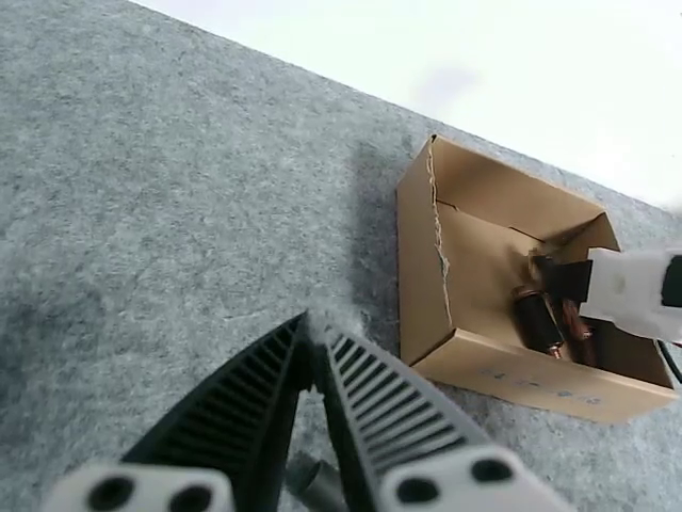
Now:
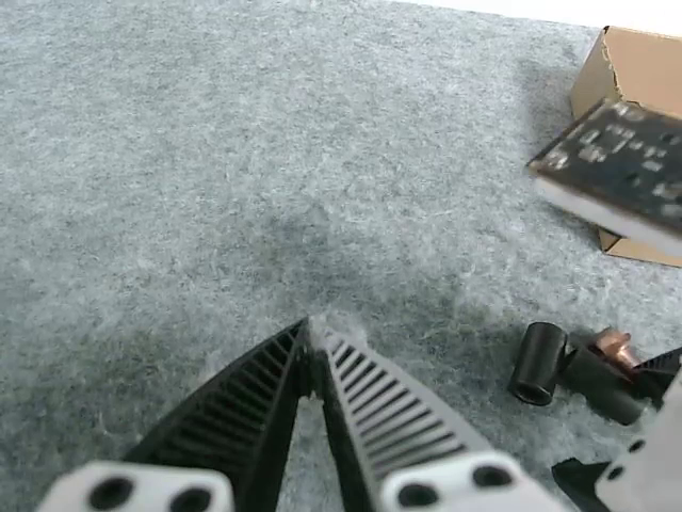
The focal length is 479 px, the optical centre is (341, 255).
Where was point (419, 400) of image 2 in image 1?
on the gripper
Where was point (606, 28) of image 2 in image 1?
[434, 137]
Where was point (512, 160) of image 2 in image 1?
[333, 256]
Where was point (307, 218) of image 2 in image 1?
[77, 311]
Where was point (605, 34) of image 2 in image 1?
[432, 143]
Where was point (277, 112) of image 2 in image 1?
[69, 159]
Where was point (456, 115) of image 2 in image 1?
[285, 195]
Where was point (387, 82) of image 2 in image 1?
[216, 142]
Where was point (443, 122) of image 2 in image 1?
[270, 201]
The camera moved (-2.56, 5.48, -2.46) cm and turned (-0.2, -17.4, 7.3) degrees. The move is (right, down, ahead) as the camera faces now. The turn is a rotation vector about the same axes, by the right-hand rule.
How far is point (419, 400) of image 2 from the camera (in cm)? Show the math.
Match in image 1: it moves with the camera, so can't triangulate
Estimated depth: about 9.3 cm
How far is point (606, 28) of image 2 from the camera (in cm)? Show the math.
Match in image 1: (434, 137)
Lens distortion: small
Without the rotation = (434, 137) rotated by (0.2, 17.4, -7.3) degrees = (581, 100)
Disparity in y = 100 - 28 = 72 px
Pixels from centre = 100 - 255 = -155 px
Depth = (focal length * move down - pixels from centre * move ahead) / disparity = (479 * 5.48 - (-155) * (-2.46)) / 72 = (2624.92 - 381.3) / 72 = 2243.62 / 72 = 31.2 cm
